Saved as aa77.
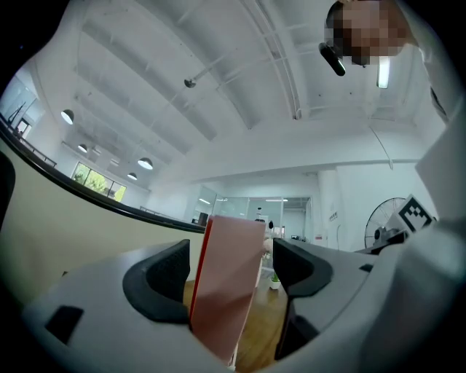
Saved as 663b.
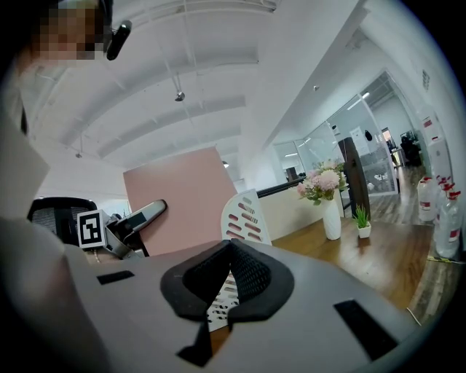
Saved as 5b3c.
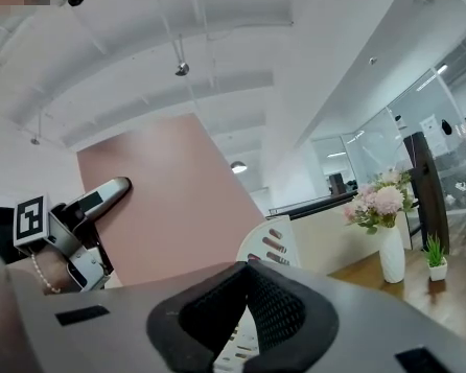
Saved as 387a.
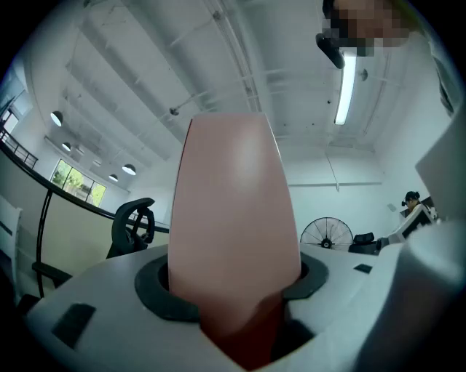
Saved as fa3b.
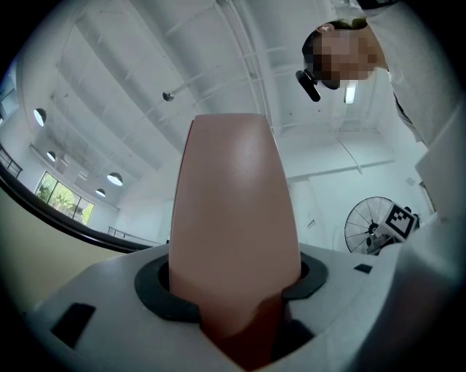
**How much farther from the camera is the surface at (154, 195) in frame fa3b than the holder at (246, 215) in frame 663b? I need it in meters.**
2.70 m

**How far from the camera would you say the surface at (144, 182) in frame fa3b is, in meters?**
roughly 3.62 m

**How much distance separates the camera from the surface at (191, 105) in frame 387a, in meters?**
roughly 2.10 m

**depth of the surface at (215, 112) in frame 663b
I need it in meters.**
roughly 3.00 m

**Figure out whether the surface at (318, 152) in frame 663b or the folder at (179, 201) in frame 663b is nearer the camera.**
the folder at (179, 201) in frame 663b

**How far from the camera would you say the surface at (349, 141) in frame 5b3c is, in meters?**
roughly 3.32 m

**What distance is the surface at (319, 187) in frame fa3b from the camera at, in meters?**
roughly 1.50 m

